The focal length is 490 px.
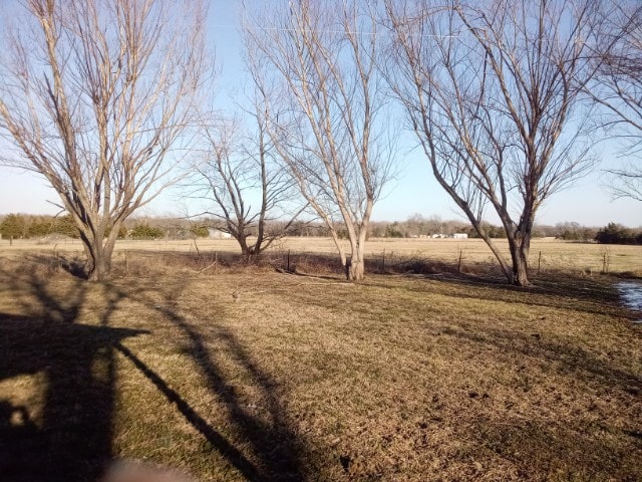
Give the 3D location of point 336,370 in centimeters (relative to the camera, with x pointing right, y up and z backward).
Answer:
(19, -158, -600)

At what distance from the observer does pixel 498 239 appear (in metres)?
68.9

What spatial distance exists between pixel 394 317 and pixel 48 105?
39.6ft

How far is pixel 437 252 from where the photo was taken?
3862cm

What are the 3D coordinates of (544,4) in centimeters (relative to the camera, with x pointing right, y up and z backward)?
(615, 651, -1349)

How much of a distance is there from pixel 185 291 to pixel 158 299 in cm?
167

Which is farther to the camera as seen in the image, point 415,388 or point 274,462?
point 415,388

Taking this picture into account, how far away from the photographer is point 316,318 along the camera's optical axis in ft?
31.1

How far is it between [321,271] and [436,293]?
7247 millimetres

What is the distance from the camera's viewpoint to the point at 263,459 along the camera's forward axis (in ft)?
11.9

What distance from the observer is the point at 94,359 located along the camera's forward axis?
6.22 meters

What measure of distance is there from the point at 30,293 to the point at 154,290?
2.99 meters

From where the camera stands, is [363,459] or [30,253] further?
[30,253]

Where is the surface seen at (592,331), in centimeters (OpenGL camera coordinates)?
(481, -161, -868)

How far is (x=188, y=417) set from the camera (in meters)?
4.45

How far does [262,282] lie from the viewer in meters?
15.9

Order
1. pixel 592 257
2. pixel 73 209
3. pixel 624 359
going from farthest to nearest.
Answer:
1. pixel 592 257
2. pixel 73 209
3. pixel 624 359

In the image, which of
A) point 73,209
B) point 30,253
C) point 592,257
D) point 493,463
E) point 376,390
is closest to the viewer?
point 493,463

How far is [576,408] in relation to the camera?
4750mm

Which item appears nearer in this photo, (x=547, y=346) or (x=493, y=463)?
(x=493, y=463)

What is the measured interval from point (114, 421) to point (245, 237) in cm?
1772

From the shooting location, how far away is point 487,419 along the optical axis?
14.5ft

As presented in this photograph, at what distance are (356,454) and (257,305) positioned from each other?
750cm
